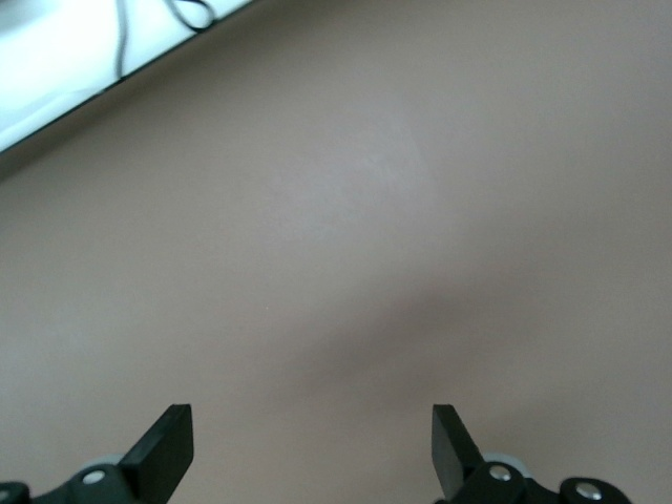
<question>What's the as-the-crow-flies distance from the spot at (x=356, y=345) to the spot at (x=166, y=419)?
[A] 99.0 inches [B] 27.2 inches [C] 51.9 inches [D] 14.2 inches</question>
<answer>D</answer>
<question>Compared to the spot at (x=449, y=419), how much farther from the lens is the spot at (x=356, y=345)?
[A] 5.5 inches [B] 13.8 inches [C] 8.7 inches</question>
<answer>B</answer>
<question>Is it the spot at (x=166, y=419) or the spot at (x=308, y=425) that's farther from the camera?
[A] the spot at (x=166, y=419) [B] the spot at (x=308, y=425)</question>
<answer>B</answer>
